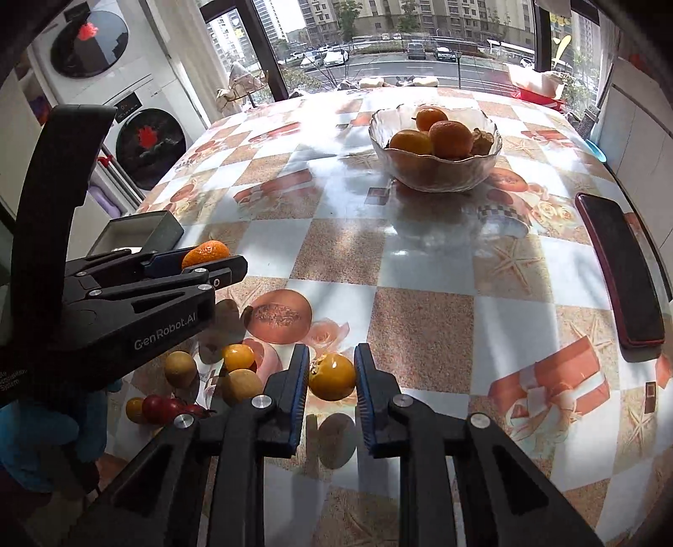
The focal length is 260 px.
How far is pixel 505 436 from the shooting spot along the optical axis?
53 millimetres

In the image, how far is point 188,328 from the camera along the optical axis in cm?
9.7

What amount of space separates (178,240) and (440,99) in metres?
0.45

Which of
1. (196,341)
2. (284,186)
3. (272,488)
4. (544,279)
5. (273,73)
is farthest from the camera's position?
(273,73)

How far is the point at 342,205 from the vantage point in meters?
0.22

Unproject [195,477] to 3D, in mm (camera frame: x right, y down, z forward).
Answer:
(-38, 53, 50)

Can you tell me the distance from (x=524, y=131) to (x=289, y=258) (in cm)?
36.5

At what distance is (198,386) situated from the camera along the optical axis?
0.16 metres

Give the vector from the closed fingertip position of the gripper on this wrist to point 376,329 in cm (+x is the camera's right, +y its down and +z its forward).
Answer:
(2.7, -1.1, 2.7)

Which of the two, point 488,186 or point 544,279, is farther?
point 488,186

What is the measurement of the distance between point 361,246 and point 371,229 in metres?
0.02

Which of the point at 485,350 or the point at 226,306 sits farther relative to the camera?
the point at 226,306

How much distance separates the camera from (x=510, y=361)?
12.2 cm

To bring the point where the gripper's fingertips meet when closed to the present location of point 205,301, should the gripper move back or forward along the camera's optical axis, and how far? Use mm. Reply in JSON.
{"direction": "back", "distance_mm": 25}

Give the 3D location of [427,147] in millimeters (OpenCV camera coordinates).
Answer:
(74, -107, 166)

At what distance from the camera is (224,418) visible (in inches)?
2.81

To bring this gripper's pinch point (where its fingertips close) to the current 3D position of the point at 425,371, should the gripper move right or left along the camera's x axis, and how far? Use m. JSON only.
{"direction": "right", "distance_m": 0.053}

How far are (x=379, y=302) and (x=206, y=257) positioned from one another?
11.9cm

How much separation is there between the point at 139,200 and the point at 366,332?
0.92m

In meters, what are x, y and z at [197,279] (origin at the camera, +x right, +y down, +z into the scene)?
(-0.069, -0.004, 0.123)

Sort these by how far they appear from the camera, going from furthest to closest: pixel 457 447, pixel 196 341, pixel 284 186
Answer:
pixel 284 186
pixel 196 341
pixel 457 447

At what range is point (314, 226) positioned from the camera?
0.708 feet

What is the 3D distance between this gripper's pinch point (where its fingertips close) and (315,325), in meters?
0.04

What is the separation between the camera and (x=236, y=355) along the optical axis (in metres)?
0.15

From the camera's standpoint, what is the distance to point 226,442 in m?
0.06

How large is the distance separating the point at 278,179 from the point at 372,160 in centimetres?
10.8
